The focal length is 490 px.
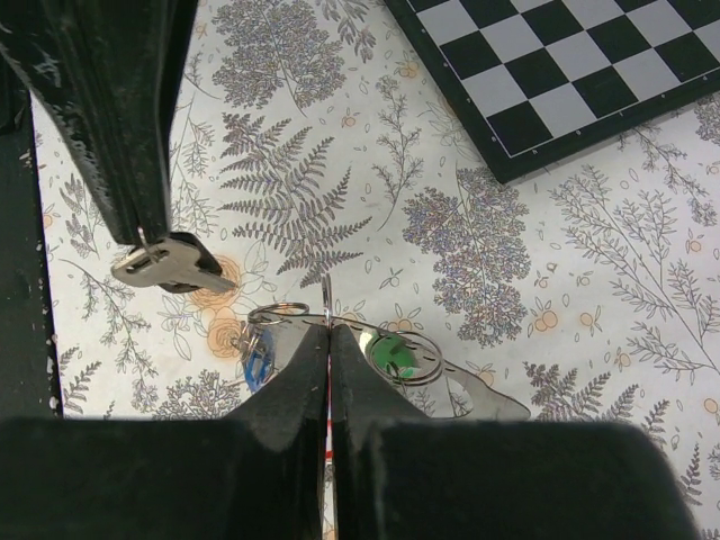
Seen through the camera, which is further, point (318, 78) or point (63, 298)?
point (318, 78)

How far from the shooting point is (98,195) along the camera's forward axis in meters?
0.115

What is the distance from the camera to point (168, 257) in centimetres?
13.6

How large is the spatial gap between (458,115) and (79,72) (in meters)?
0.303

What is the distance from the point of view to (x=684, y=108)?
0.384 metres

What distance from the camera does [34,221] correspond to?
344 mm

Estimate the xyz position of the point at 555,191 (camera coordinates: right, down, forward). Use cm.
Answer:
(14.0, -5.6, 35.9)

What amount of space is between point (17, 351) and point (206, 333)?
130 mm

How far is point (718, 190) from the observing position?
0.361 meters

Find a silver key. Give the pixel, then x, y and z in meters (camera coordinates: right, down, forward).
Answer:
[169,262], at (-0.056, -0.002, 0.138)

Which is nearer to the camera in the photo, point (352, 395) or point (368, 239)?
point (352, 395)

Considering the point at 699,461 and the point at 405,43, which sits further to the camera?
the point at 405,43

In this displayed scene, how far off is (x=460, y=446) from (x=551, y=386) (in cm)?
31.1

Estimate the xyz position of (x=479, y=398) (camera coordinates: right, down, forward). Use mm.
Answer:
(75, 82, 312)

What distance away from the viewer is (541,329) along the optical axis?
12.88 inches

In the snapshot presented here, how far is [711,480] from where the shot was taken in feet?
0.983

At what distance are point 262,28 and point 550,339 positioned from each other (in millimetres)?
331

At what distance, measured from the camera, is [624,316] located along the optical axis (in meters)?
0.331
